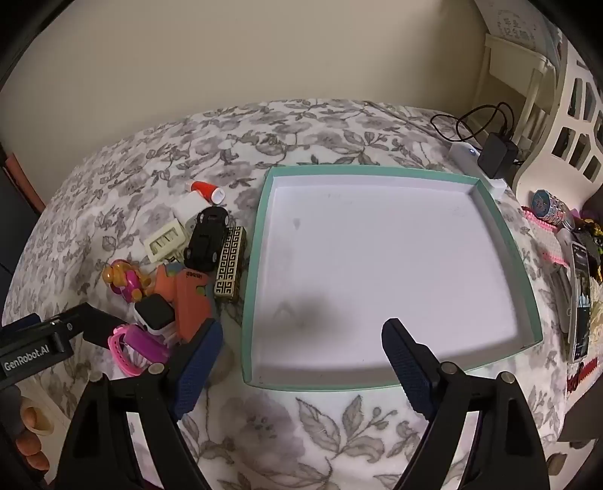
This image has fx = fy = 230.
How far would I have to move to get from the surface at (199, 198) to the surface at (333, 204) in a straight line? Best guess: 16.0 centimetres.
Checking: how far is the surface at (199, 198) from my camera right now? 25.4 centimetres.
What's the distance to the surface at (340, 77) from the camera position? 40.5 centimetres from the camera.
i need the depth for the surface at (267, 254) Maybe 23.0 centimetres.
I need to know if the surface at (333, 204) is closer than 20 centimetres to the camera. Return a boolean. false
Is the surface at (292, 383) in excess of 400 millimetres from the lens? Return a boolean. false
